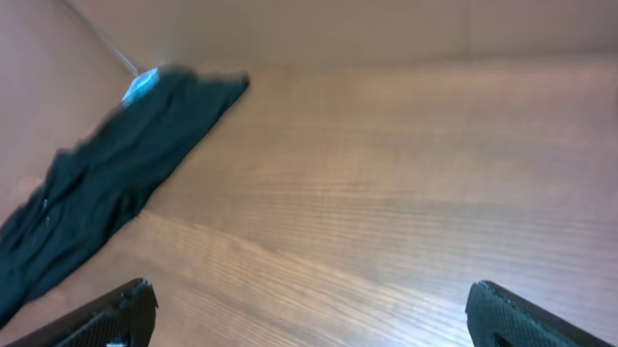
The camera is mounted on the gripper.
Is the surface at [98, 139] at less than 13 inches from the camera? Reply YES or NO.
NO
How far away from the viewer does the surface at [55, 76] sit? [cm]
~83.4 centimeters
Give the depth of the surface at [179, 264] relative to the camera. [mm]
~471 millimeters
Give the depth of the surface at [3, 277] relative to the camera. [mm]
~566 millimeters
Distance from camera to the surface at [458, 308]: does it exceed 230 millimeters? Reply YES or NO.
YES
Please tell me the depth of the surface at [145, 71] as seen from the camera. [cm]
~93.3 centimeters
